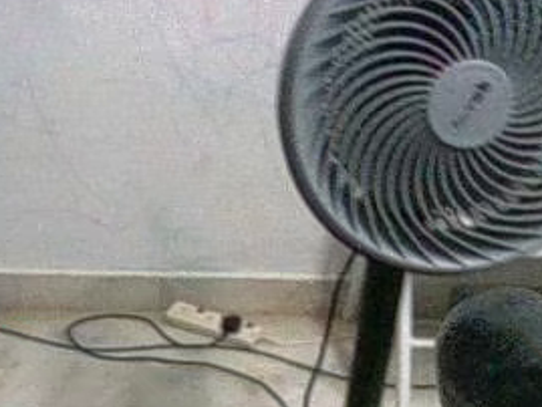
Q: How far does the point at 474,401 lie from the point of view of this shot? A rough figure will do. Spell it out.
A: ninety-seven millimetres
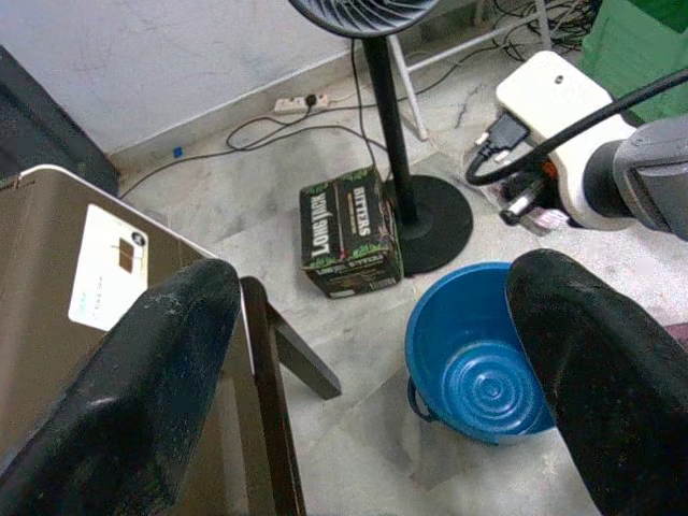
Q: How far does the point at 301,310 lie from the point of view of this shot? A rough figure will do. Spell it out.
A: nine hundred ninety-nine millimetres
